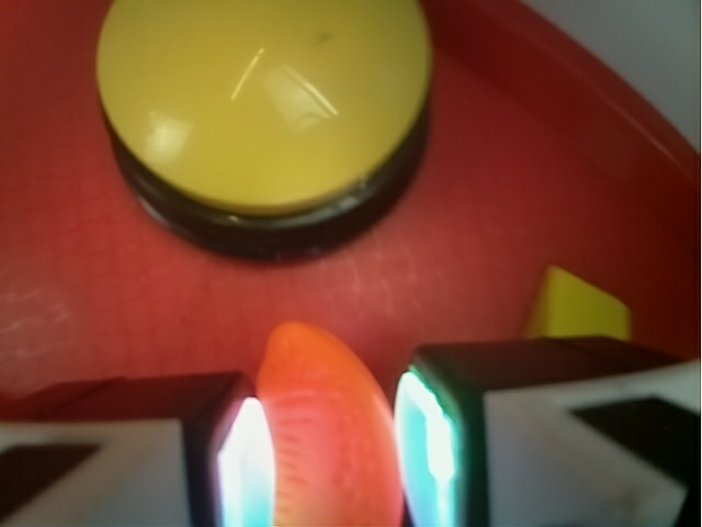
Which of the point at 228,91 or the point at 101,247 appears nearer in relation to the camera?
the point at 228,91

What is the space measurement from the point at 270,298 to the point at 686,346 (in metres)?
0.144

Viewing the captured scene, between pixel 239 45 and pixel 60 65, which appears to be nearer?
pixel 239 45

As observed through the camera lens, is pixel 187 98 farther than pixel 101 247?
No

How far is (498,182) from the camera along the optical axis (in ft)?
0.363

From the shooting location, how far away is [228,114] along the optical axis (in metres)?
0.070

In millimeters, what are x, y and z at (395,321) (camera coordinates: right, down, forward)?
(18, 15, 103)

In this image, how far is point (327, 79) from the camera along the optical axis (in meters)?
0.072

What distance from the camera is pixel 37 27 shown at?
98mm

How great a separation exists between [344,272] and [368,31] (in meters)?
0.059

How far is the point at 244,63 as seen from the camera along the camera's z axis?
7.0cm

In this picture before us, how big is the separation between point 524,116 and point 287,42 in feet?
0.272

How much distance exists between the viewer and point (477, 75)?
0.369 feet

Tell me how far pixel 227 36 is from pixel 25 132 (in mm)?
73

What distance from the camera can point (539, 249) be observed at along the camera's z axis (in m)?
0.110

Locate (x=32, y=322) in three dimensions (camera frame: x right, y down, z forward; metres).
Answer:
(-0.083, 0.015, 0.093)

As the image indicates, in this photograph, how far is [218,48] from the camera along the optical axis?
7.0cm

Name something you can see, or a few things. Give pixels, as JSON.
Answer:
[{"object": "orange slice", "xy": [329, 434]}]
